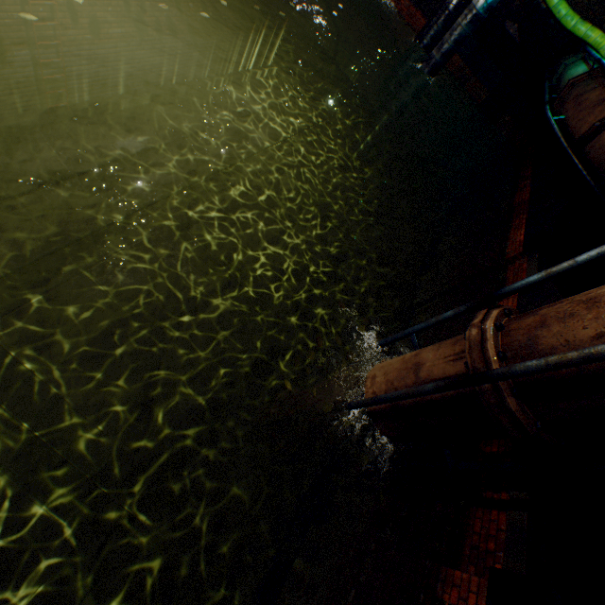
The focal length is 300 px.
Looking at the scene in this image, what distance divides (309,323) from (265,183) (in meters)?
5.27

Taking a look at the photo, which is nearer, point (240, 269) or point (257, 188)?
point (240, 269)

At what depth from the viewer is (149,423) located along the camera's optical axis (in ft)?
19.9

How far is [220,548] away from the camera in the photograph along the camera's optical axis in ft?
17.6

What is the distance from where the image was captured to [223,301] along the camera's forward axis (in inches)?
310

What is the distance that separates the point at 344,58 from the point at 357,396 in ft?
54.8

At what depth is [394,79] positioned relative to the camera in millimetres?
13141

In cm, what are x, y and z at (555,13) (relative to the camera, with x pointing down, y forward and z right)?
(-950, 995, 832)

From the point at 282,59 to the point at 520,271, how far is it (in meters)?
14.0

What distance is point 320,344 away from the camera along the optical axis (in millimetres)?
3781

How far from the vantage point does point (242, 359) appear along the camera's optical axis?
7453 millimetres

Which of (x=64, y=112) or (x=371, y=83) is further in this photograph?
(x=371, y=83)

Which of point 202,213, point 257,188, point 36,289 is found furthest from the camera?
point 257,188

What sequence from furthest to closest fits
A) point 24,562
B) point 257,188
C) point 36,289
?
1. point 257,188
2. point 36,289
3. point 24,562

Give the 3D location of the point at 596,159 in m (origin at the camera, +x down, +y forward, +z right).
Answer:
(-2.86, 6.04, 5.86)

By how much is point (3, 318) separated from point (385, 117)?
13769 mm

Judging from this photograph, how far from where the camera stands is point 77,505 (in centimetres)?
498

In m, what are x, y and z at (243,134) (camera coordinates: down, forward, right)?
(-5.80, 10.46, -2.04)

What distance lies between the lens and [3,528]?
15.1 feet

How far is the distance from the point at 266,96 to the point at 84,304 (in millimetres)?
9999

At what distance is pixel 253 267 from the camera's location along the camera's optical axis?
8.80 meters

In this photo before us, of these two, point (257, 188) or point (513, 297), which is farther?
point (257, 188)

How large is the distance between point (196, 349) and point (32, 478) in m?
3.38
